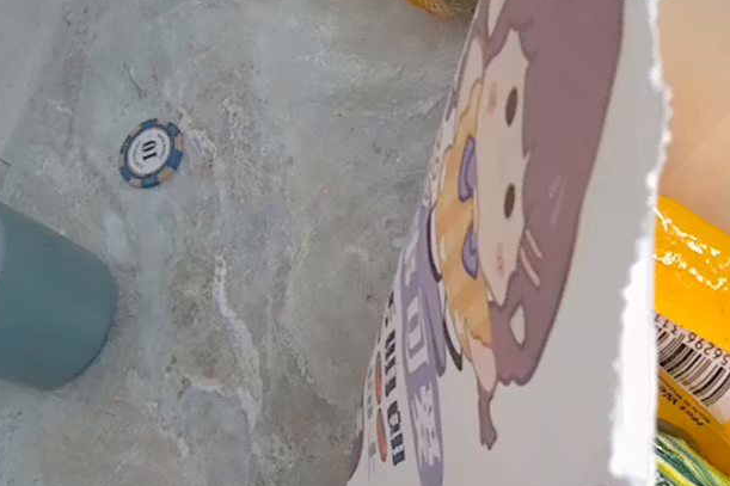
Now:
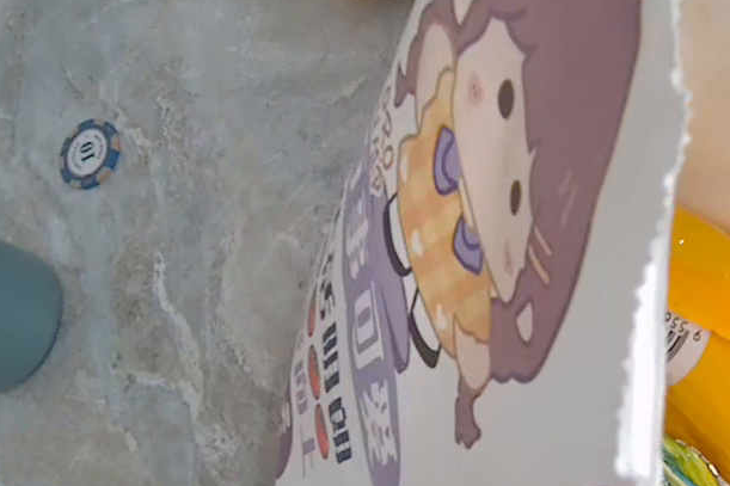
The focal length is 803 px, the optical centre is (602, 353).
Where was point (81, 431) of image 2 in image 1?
[131, 434]
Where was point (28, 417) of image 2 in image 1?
[74, 416]
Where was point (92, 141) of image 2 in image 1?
[155, 140]
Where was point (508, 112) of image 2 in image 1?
moved
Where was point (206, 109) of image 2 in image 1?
[275, 115]
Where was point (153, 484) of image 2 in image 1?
out of view
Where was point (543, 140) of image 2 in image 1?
moved
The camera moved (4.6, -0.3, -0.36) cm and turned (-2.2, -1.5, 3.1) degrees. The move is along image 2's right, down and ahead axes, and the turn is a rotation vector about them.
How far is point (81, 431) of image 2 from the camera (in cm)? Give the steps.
Match in image 1: (131, 434)
Lens distortion: small
With the camera's turn undone = (131, 434) rotated by (2.2, 1.5, -3.1) degrees = (165, 426)
Parallax in x = 165 - 81 = 84 px
Pixels from centre = 165 - 602 = -437 px
Depth = (focal length * move right - pixels from centre * move ahead) / parallax = (803 * 4.6 - (-437) * (-0.36)) / 84 = (3693.8 - 157.32) / 84 = 3536.48 / 84 = 42.1 cm
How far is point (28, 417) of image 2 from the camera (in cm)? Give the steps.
Match in image 1: (74, 416)
Lens distortion: small
With the camera's turn undone = (74, 416) rotated by (2.2, 1.5, -3.1) degrees = (108, 412)
Parallax in x = 108 - 28 = 80 px
Pixels from centre = 108 - 602 = -494 px
Depth = (focal length * move right - pixels from centre * move ahead) / parallax = (803 * 4.6 - (-494) * (-0.36)) / 80 = (3693.8 - 177.84) / 80 = 3515.96 / 80 = 43.9 cm
